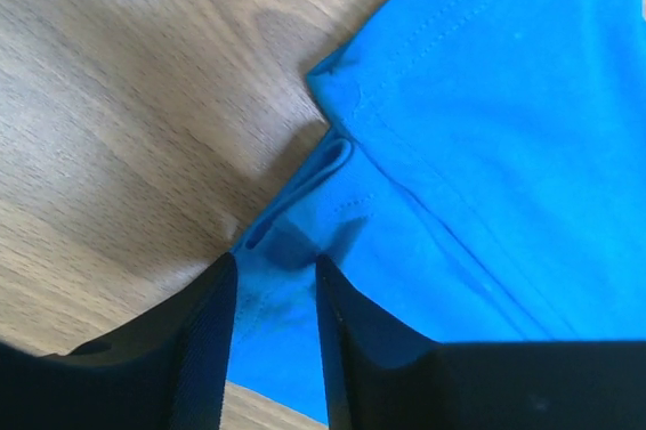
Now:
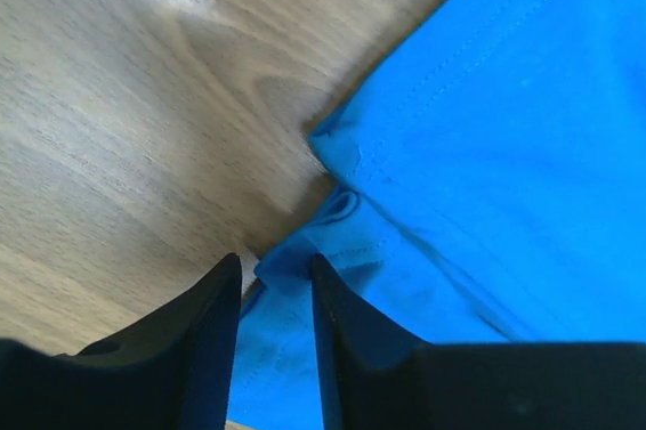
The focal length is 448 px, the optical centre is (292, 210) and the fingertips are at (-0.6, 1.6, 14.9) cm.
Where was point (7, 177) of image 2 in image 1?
out of view
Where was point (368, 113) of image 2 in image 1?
[369, 54]
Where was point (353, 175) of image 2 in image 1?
[351, 117]
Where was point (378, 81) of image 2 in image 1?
[379, 22]
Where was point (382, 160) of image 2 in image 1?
[380, 104]
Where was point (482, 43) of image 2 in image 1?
out of view
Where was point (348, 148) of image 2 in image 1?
[349, 87]
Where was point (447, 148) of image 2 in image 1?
[442, 99]
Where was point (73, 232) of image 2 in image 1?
[47, 167]
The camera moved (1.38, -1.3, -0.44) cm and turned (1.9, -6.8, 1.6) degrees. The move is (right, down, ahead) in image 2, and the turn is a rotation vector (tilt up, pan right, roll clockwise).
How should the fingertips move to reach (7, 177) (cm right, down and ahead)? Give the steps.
Same point in image 1: out of view, so can't triangulate
Estimated depth ~ 13.3 cm
Right of the camera = (x - centre x) * depth / focal length = (7 - 292) * 13.3 / 448 = -8.5 cm
Down from the camera = (y - centre y) * depth / focal length = (177 - 210) * 13.3 / 448 = -1.0 cm
From the fingertips = (right, down, depth) - fingertips = (-8.5, -1.0, 13.3) - (-0.6, 1.6, 14.9) = (-7.9, -2.6, -1.6) cm
Between the fingers? no
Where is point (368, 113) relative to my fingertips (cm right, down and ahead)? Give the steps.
Same point in image 1: (369, 54)
Lens distortion: small
Corrected for the turn = (369, 54) rotated by (-1.9, 6.8, -1.6) degrees = (420, 64)
Parallax in x = 420 - 368 = 52 px
Pixels from centre = 420 - 292 = 128 px
Depth = (focal length * move right - pixels from centre * move ahead) / parallax = (448 * 1.38 - 128 * (-0.44)) / 52 = (618.24 - (-56.32)) / 52 = 674.56 / 52 = 13.0 cm
Right of the camera = (x - centre x) * depth / focal length = (368 - 292) * 13.0 / 448 = 2.2 cm
Down from the camera = (y - centre y) * depth / focal length = (113 - 210) * 13.0 / 448 = -2.8 cm
From the fingertips = (right, down, depth) - fingertips = (2.2, -2.8, 13.0) - (-0.6, 1.6, 14.9) = (2.8, -4.4, -1.9) cm
Between the fingers? no
